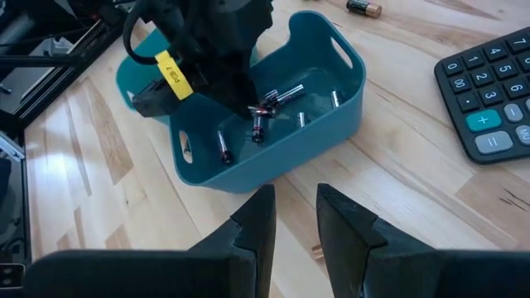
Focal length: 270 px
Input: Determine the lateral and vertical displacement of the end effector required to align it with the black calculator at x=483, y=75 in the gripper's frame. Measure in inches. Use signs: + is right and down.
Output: (7.3, -1.4)
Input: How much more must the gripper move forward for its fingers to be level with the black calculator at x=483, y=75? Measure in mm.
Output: 156
